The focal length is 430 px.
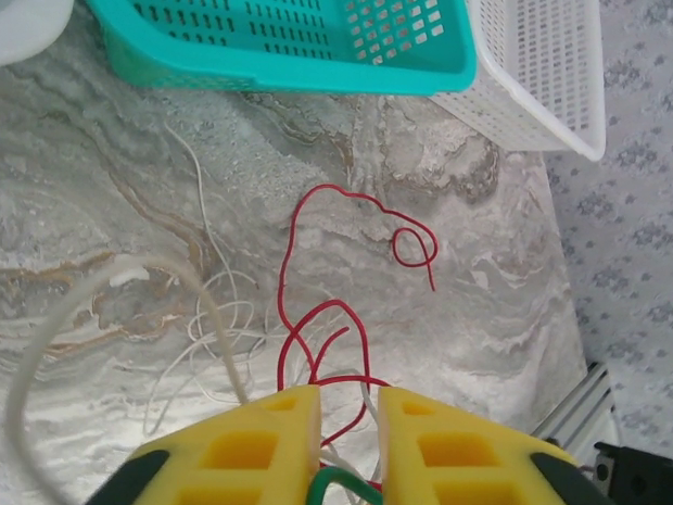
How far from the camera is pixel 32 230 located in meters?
0.218

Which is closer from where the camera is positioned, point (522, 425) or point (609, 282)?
point (522, 425)

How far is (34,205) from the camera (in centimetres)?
22.0

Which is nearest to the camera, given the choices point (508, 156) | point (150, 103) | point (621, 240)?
point (150, 103)

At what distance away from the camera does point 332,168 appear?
0.352 meters

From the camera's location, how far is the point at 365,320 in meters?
0.356

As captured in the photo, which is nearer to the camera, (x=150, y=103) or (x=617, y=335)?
(x=150, y=103)

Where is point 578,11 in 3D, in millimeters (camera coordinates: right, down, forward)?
(304, -303, 523)

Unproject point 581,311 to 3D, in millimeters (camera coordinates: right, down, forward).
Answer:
(399, 96, 684)

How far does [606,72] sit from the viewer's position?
0.594m

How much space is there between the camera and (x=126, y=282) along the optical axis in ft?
0.801

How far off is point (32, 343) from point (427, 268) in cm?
31.6

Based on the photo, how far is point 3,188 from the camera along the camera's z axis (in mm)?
213

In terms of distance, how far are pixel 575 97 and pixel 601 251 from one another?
0.263 m

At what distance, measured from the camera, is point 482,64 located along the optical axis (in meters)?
0.330

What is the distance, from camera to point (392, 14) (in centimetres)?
33.6

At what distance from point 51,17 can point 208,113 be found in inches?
5.83

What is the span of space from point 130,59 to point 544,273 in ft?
1.784

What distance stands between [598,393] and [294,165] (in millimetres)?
608

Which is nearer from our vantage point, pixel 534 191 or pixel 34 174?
pixel 34 174

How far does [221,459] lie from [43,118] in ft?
0.767

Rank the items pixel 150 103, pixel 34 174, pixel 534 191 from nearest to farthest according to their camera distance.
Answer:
pixel 34 174, pixel 150 103, pixel 534 191

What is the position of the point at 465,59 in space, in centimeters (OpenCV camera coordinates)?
(9.4, -14.1, 30.7)
